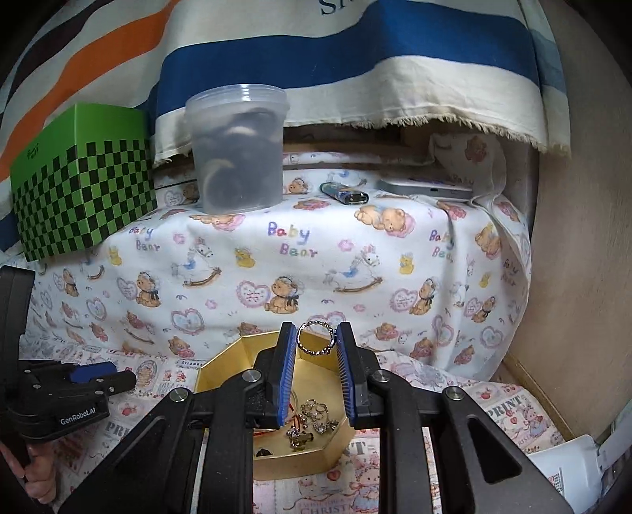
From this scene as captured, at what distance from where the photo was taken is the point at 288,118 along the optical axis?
22.7 cm

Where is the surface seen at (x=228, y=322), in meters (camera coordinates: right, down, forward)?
(-0.079, 0.050, 0.205)

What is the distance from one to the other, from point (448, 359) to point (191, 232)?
0.883ft

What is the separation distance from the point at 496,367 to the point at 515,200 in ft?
0.668

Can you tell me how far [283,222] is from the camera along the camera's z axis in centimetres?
17.0

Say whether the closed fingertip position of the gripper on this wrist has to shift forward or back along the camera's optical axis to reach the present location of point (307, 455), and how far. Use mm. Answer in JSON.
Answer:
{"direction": "back", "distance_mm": 28}

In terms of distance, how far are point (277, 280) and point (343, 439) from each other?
0.422 ft

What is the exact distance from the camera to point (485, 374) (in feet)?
0.782

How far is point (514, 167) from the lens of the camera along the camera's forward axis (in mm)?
182

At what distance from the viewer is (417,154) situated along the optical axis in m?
0.284

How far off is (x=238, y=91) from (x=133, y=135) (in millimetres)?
152

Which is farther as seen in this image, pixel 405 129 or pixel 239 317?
pixel 405 129

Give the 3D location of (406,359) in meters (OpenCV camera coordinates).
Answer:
(0.091, 0.094, 0.220)

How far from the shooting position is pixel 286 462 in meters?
0.101

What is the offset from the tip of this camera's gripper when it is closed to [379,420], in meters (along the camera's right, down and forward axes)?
(0.019, 0.012, -0.066)

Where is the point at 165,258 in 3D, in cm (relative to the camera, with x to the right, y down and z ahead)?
(-12.7, -0.7, 17.5)

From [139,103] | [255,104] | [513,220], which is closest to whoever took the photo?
[255,104]

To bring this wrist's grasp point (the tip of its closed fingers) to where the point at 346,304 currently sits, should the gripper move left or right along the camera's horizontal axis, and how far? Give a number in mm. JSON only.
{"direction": "right", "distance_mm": 25}

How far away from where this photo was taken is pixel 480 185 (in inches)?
8.24

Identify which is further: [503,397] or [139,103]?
[139,103]

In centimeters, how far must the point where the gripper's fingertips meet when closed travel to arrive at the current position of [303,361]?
10.3

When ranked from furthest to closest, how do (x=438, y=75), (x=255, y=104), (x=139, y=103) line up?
1. (x=139, y=103)
2. (x=255, y=104)
3. (x=438, y=75)

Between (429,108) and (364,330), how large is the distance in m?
0.199

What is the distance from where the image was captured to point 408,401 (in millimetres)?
62

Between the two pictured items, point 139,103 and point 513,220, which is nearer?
point 513,220

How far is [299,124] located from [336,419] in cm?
28.0

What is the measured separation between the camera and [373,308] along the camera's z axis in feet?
0.684
